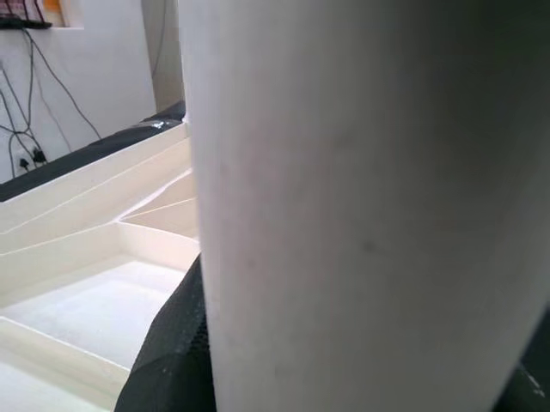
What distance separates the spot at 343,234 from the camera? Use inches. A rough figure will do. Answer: Approx. 2 in
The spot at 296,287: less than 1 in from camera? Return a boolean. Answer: False
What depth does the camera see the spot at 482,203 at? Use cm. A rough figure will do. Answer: Approx. 5 cm
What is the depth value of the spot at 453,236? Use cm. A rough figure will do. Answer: Approx. 5 cm
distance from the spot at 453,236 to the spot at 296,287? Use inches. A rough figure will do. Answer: Approx. 1 in
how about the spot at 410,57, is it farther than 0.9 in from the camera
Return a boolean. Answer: True
